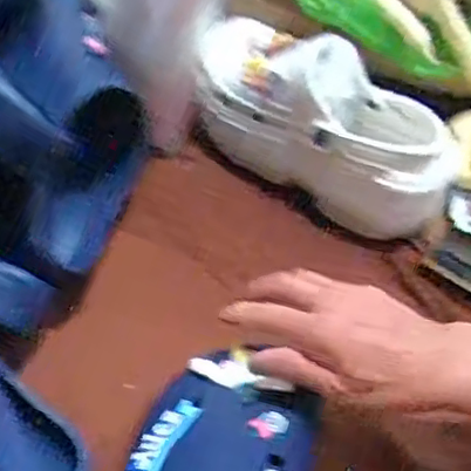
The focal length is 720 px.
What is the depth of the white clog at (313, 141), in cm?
60.3
